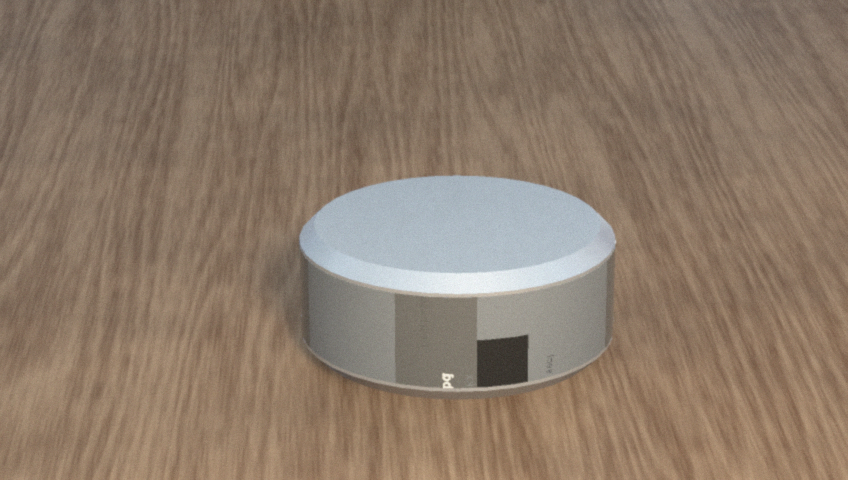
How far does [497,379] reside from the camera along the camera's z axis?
0.60 metres

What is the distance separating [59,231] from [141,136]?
0.318 ft

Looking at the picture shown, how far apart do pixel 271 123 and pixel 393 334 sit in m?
0.24

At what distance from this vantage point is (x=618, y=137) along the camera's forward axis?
0.81 m

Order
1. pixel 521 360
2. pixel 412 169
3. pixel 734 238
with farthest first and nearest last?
pixel 412 169, pixel 734 238, pixel 521 360

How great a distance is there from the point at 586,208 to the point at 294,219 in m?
0.13

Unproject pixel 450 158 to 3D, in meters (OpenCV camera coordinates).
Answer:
(0.009, -0.028, 0.793)

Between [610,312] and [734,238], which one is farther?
[734,238]

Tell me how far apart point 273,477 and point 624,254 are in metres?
0.18

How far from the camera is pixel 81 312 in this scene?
664 mm

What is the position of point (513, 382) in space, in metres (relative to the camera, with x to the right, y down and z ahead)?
(0.023, 0.037, 0.604)

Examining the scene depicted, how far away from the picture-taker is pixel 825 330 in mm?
650

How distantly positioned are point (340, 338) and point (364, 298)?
1.6 cm

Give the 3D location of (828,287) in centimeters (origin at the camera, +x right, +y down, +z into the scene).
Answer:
(11.7, 1.4, 68.1)

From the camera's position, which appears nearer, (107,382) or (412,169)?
(107,382)

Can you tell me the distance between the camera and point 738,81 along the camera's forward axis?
2.879 feet

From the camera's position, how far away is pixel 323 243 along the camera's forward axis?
0.62 meters

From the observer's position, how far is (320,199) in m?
0.75

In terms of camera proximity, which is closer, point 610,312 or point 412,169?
point 610,312

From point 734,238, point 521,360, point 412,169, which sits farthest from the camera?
point 412,169

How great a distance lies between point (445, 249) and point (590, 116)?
0.777 ft

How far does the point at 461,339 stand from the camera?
59.7 cm

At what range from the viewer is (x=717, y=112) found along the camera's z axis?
84.1 cm
